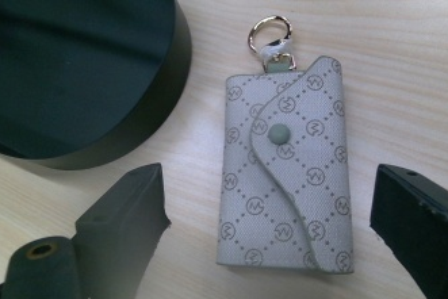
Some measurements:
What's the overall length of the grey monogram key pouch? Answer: approx. 9.9 centimeters
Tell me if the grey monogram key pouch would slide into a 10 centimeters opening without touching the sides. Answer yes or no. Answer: yes
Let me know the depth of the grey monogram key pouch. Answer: approx. 13.8 centimeters
